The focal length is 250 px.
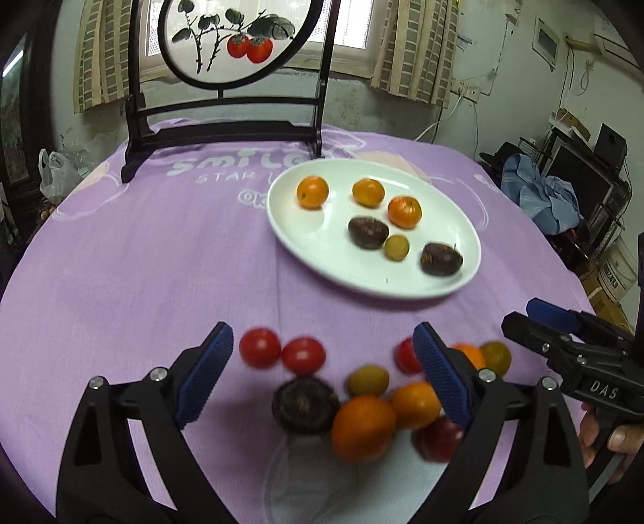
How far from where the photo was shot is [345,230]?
0.898ft

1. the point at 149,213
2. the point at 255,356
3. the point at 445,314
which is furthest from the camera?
the point at 149,213

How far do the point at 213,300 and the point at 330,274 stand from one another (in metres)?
0.100

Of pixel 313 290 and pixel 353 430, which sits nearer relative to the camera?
pixel 353 430

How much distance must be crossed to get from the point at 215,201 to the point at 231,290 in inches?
5.32

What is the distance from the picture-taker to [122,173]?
30.3 centimetres

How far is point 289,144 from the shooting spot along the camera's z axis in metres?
0.431

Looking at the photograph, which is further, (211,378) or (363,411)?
(363,411)

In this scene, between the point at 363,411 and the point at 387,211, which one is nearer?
the point at 363,411

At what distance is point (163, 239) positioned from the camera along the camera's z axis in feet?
0.744

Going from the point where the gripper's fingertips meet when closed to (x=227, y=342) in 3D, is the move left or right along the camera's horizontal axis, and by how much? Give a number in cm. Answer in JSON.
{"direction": "left", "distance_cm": 4.4}

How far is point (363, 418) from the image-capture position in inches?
4.41

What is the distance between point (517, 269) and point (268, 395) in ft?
1.122

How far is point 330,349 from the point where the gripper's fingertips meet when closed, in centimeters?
6.0

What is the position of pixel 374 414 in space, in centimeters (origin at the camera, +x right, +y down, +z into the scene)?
(2.9, 8.8, 11.5)

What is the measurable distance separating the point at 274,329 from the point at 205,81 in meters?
0.400

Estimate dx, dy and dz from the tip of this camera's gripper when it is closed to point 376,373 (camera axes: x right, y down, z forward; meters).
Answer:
(0.036, 0.042, 0.017)

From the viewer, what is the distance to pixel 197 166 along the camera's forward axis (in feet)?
1.118

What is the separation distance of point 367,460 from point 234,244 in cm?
21.7

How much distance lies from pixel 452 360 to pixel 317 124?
0.393 meters

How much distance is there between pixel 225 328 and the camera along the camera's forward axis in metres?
0.105

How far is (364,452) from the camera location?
0.100 meters

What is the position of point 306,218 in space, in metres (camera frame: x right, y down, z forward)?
(-0.017, -0.043, 0.279)

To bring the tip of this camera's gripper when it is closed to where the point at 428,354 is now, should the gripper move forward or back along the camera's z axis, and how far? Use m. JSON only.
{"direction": "back", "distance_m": 0.037}

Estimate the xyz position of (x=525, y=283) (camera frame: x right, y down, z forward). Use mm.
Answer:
(276, 37, 251)

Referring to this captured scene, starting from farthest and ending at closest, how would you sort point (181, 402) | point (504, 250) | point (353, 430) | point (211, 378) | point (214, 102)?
point (214, 102), point (504, 250), point (353, 430), point (211, 378), point (181, 402)

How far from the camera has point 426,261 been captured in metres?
0.232
